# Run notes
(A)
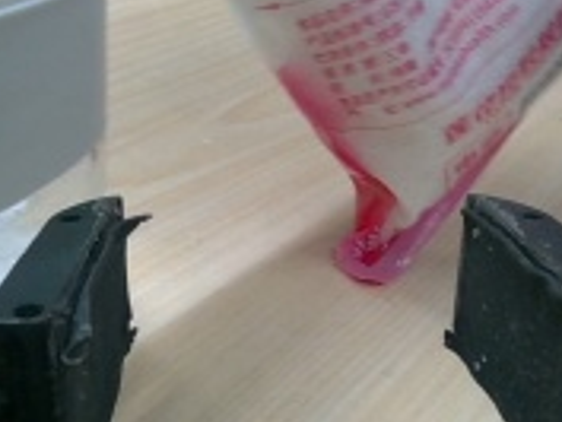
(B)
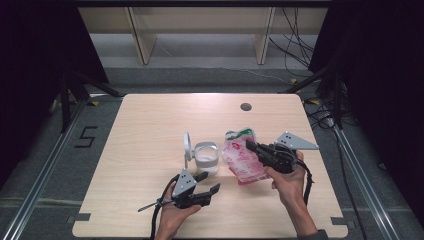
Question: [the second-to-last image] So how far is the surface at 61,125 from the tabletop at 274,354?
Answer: Around 9.9 cm.

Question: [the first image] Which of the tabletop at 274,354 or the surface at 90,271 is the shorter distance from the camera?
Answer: The surface at 90,271 sits closer.

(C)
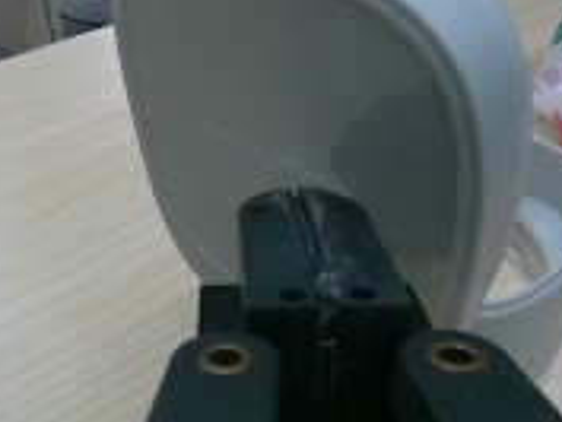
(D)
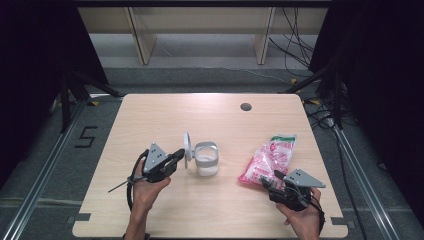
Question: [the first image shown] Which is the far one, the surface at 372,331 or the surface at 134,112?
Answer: Looks like the surface at 134,112.

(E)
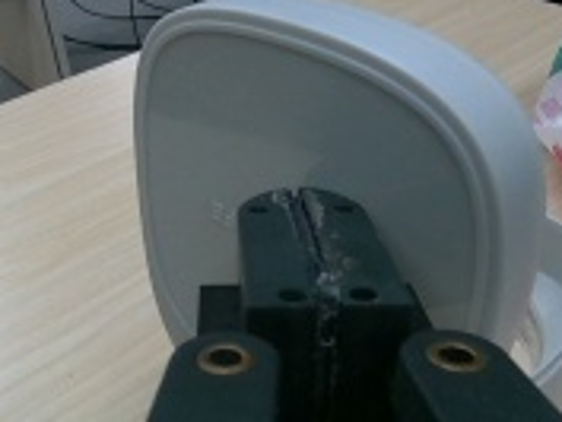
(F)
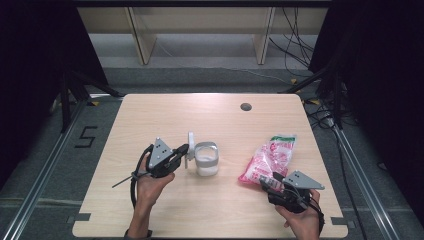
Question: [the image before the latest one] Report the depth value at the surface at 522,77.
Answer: 46.8 cm, roughly.

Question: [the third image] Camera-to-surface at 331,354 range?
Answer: Estimated at 8.2 cm.

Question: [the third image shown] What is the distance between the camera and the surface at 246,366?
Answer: 7.1 cm.

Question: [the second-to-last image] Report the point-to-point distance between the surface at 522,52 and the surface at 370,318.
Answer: It's about 46.6 cm.

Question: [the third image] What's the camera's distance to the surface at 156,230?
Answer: Roughly 32.0 cm from the viewpoint.

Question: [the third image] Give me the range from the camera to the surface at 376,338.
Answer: 8.1 cm.

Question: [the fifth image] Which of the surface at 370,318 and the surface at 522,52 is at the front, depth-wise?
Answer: It looks like the surface at 370,318 is nearer.

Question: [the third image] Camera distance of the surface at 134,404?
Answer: Maybe 24.3 cm.

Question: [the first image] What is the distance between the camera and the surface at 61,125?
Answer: 11.8 cm or so.

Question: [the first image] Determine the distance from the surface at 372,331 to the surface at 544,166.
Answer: 14.1 cm or so.

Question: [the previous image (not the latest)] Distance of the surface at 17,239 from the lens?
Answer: It's 34.7 cm away.

